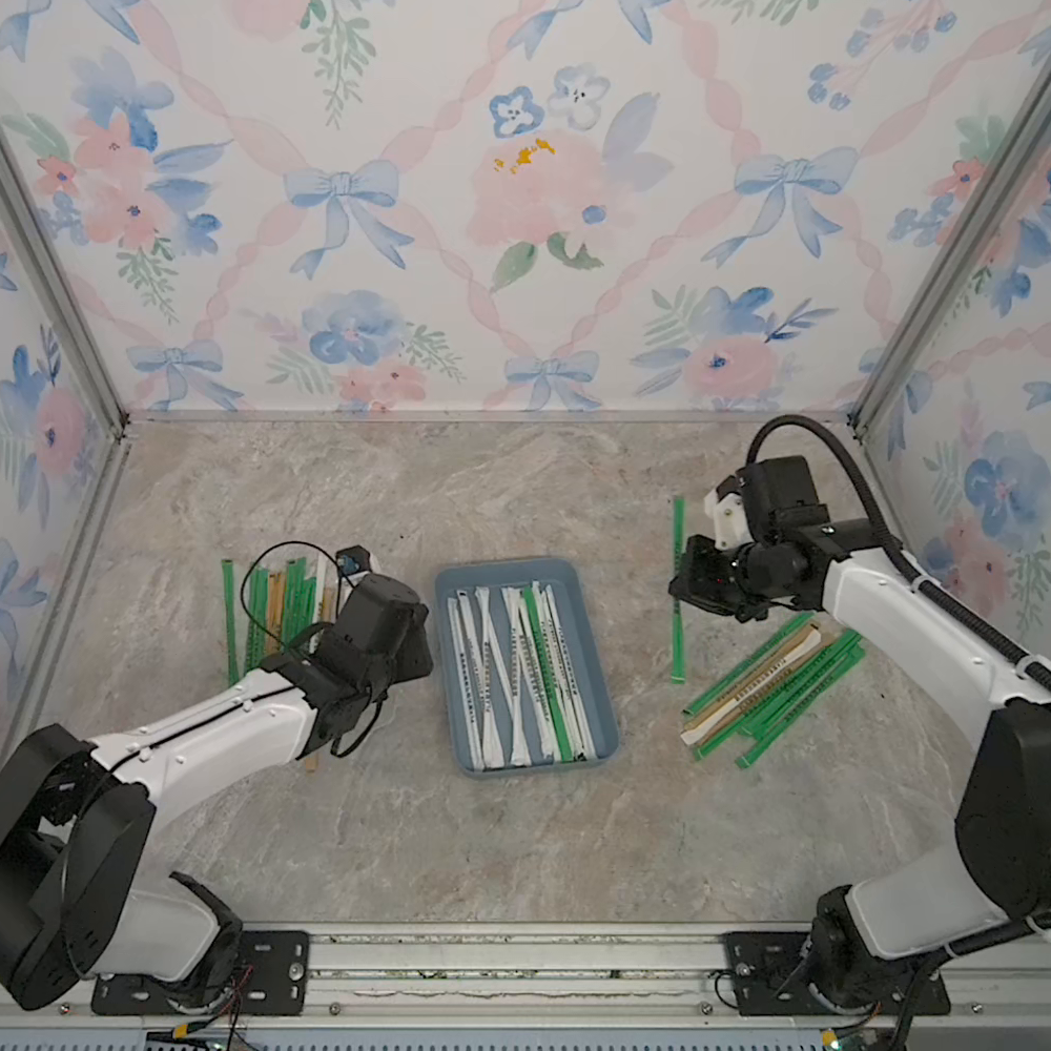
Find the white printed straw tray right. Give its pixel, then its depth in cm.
(584, 747), 89.7 cm
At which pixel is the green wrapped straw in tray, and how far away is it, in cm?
(530, 599), 102.0 cm
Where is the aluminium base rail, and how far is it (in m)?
(638, 992), 0.753 m
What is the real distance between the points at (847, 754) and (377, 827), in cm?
54.2
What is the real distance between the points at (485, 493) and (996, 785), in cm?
75.4
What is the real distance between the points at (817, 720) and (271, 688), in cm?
66.2
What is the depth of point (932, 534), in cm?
110.6
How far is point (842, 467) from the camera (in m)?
0.66
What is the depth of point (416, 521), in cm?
111.0
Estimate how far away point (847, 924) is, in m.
0.67
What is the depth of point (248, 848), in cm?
83.6
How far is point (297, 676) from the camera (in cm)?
64.2
